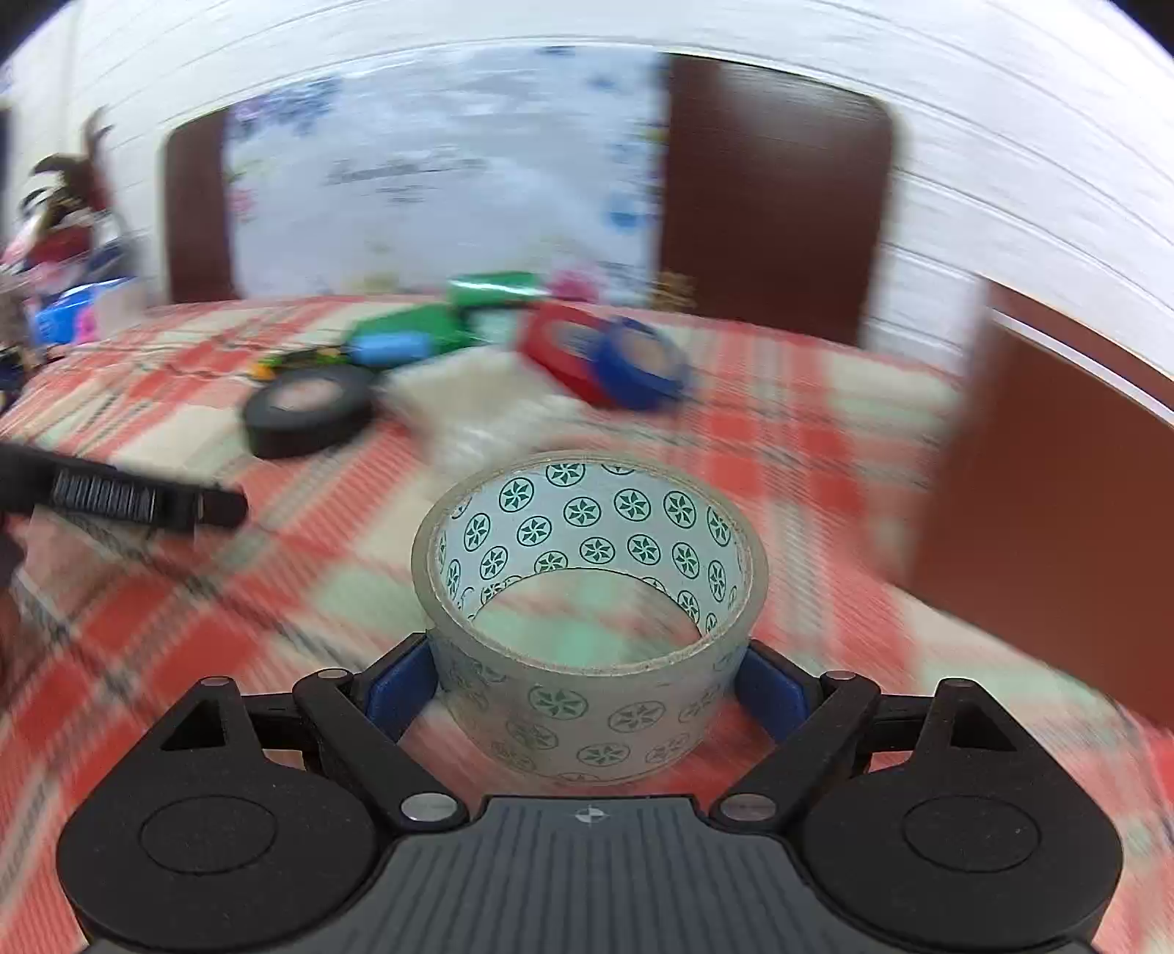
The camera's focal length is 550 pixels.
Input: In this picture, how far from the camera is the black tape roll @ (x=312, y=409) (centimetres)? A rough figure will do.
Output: 23 cm
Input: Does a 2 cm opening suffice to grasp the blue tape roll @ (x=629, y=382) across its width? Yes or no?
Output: No
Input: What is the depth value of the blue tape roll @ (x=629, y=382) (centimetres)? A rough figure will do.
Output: 27 cm
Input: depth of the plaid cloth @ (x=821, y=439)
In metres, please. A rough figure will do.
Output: 0.27 m
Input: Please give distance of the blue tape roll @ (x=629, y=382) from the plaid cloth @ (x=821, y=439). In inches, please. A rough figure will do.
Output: 4 in
